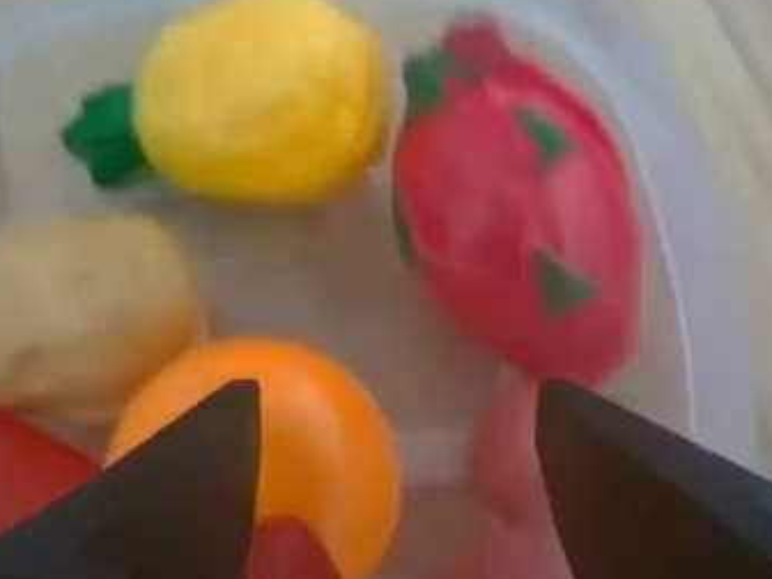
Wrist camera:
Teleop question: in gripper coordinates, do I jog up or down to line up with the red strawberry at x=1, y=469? down
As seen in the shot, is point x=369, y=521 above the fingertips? no
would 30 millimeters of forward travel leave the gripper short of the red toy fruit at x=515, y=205 yes
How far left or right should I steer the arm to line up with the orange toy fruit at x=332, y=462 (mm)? left 12 millimeters
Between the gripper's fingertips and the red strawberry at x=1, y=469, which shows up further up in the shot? the gripper's fingertips
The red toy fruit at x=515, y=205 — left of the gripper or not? no
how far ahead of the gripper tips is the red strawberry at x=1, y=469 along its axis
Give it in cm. 2 centimeters
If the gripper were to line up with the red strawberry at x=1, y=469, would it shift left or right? left
